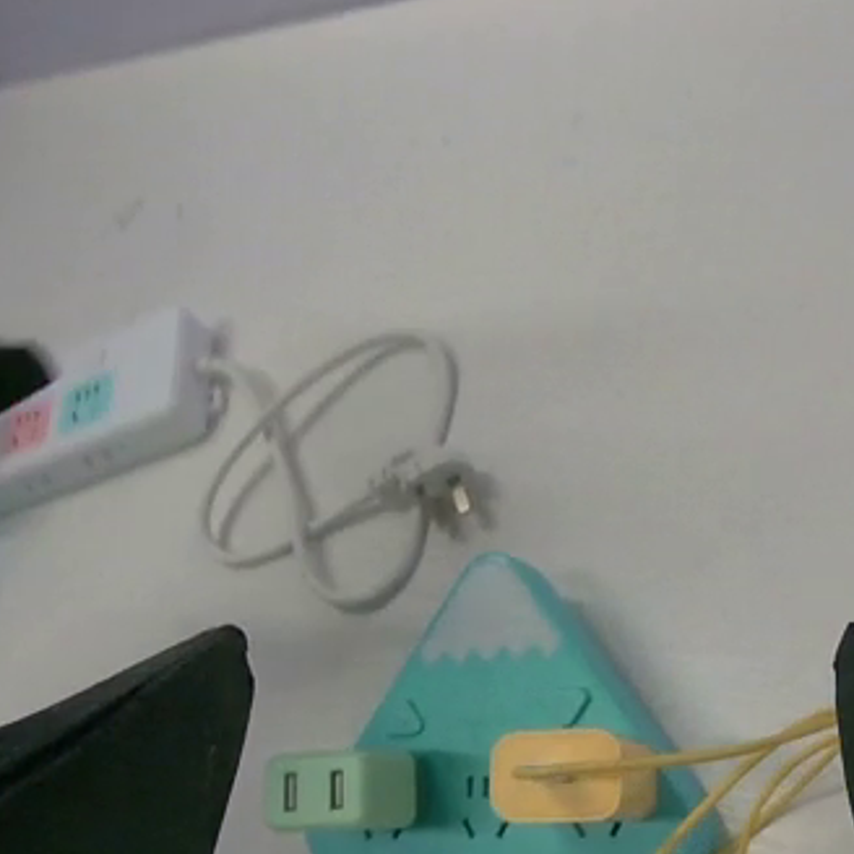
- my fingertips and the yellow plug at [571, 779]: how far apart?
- That's about 16.9 centimetres.
